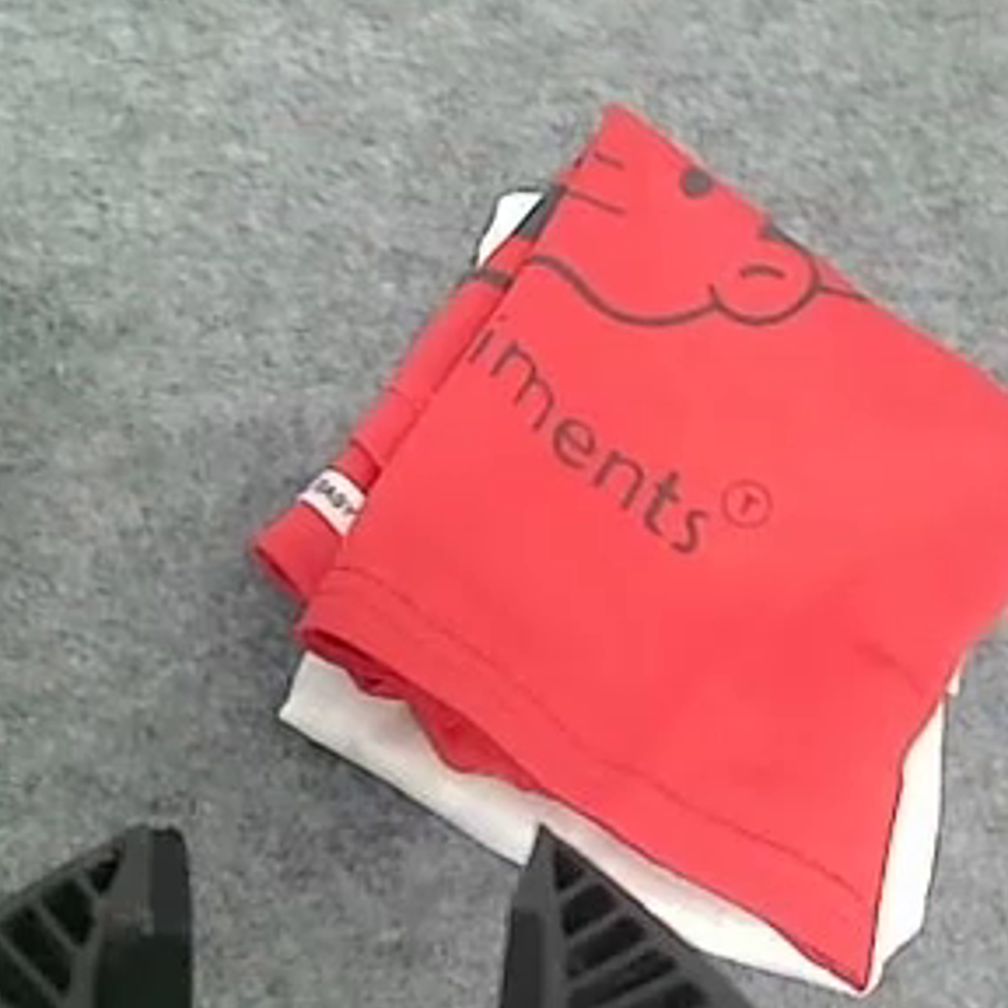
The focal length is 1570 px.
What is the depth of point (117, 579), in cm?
35.2
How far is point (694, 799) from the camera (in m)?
0.337
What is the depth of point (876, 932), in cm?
37.0
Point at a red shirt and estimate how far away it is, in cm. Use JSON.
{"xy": [687, 530], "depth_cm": 37.0}
